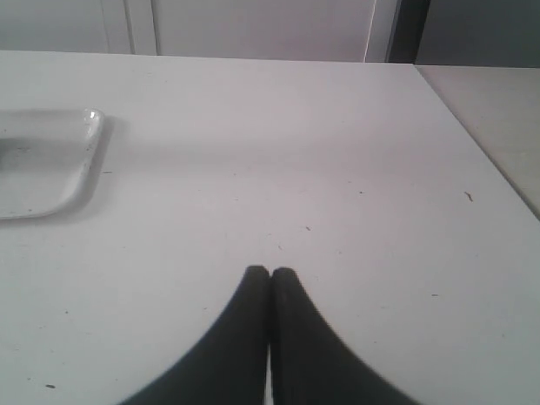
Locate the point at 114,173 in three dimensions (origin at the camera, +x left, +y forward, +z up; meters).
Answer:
(0.154, 0.426, 0.029)

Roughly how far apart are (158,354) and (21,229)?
17.4cm

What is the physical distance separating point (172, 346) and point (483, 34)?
1.030m

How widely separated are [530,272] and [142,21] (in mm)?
1023

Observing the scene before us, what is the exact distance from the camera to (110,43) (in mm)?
1091

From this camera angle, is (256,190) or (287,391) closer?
(287,391)

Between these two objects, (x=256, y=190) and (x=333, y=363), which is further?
(x=256, y=190)

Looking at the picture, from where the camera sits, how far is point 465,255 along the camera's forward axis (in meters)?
0.358

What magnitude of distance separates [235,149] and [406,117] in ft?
0.760

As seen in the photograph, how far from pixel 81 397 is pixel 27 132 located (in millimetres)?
332

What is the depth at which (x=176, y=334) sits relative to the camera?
289mm

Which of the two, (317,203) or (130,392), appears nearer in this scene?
(130,392)

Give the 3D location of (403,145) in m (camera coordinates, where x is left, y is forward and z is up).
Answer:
(-0.153, 0.491, 0.066)

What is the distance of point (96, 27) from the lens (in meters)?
1.066

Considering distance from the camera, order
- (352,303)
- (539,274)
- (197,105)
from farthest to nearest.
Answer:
(197,105) → (539,274) → (352,303)

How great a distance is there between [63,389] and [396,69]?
0.619 metres

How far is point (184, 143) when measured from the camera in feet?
1.562

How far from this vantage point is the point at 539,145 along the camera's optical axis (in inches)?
20.03

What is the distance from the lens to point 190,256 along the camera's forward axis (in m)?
0.344

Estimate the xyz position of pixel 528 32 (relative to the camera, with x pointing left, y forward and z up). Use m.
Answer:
(-0.597, 0.984, 0.392)

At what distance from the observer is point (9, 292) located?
0.310m

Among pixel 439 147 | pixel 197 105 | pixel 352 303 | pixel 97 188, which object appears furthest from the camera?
pixel 197 105

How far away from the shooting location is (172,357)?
27.7cm
